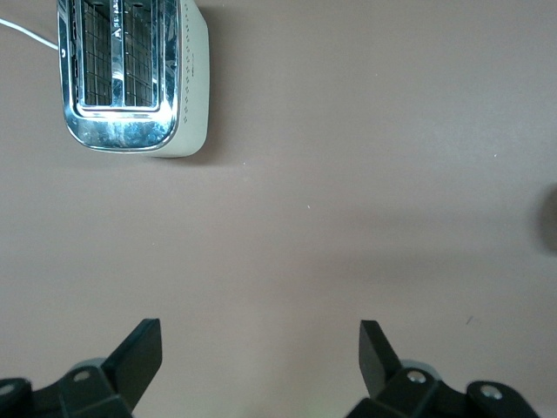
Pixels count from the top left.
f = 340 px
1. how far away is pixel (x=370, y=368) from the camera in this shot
13cm.
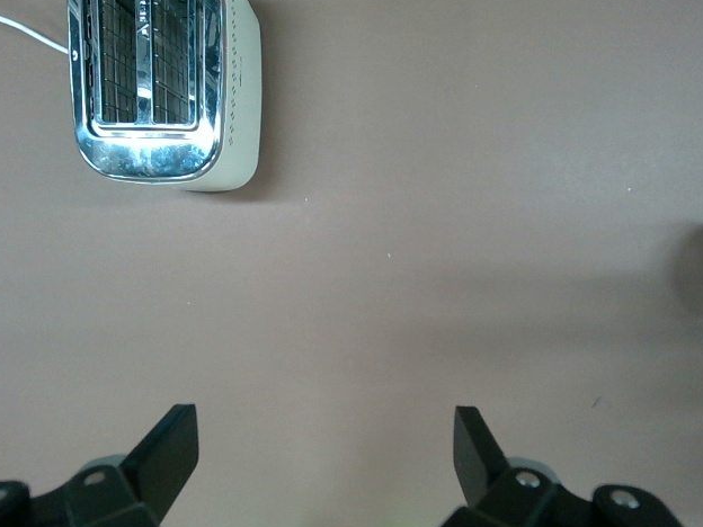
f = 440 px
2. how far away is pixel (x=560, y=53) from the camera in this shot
58cm.
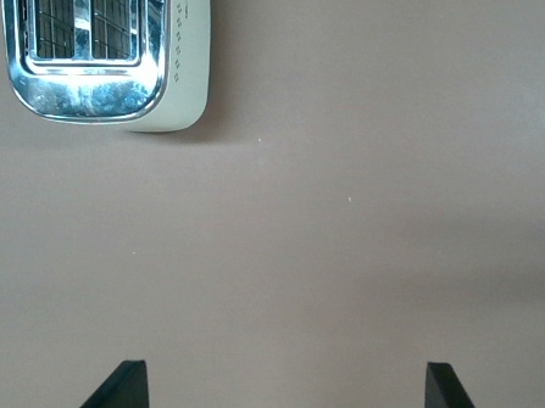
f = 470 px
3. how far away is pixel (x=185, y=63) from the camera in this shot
50cm.
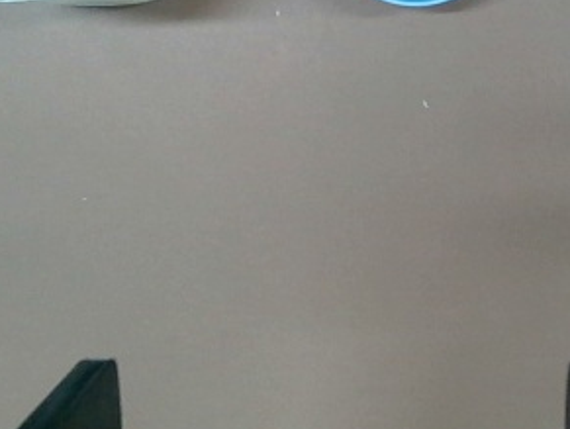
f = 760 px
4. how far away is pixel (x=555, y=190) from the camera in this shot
60cm.
